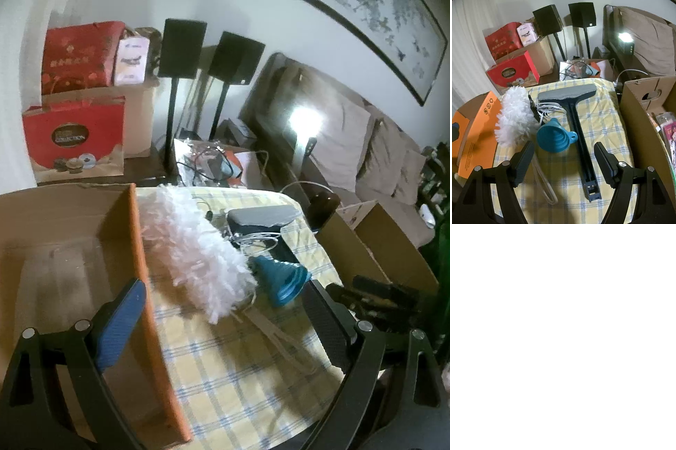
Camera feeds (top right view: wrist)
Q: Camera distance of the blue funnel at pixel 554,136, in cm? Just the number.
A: 20.9
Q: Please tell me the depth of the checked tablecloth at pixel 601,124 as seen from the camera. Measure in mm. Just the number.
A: 217
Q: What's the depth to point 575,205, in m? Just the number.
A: 0.128
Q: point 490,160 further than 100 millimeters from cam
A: Yep.
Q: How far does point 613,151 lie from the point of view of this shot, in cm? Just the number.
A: 17.5
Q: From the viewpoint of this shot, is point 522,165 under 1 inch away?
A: Nope.
